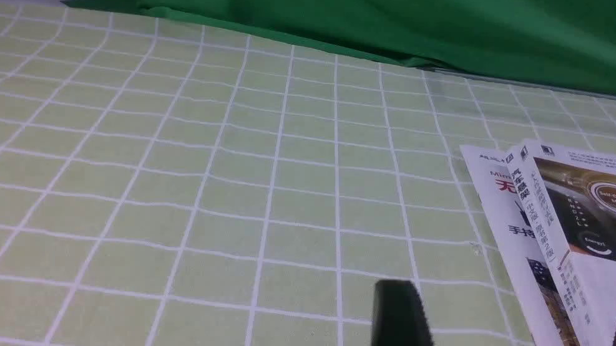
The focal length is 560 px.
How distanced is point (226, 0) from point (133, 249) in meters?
0.386

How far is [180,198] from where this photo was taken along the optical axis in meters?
0.392

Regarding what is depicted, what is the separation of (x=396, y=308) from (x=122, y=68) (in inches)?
19.81

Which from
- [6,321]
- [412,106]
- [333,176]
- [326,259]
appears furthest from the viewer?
[412,106]

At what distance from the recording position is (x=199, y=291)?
0.323m

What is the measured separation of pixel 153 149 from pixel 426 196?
0.702 ft

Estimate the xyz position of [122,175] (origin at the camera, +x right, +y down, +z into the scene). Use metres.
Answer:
(-0.134, 0.002, 0.407)

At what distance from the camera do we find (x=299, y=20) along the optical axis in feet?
2.113

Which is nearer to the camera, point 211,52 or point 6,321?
point 6,321

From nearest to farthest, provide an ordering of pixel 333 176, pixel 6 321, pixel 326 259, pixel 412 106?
1. pixel 6 321
2. pixel 326 259
3. pixel 333 176
4. pixel 412 106

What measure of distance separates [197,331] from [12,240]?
13.1 centimetres

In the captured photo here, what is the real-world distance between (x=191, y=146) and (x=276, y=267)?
0.149 metres

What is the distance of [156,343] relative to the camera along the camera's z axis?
0.290 m

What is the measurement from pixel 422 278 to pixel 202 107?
0.257m

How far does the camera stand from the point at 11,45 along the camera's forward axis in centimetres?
56.1

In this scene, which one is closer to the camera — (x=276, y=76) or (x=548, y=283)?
(x=548, y=283)

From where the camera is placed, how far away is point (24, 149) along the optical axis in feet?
1.368

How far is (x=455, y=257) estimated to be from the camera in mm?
374

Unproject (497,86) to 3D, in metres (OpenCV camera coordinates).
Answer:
(0.206, -0.094, 0.616)

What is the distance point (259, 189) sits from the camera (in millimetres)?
413

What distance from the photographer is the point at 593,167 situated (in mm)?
409

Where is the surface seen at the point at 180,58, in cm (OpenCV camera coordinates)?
(-13.1, -11.8, 58.3)

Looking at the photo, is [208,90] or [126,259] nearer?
[126,259]
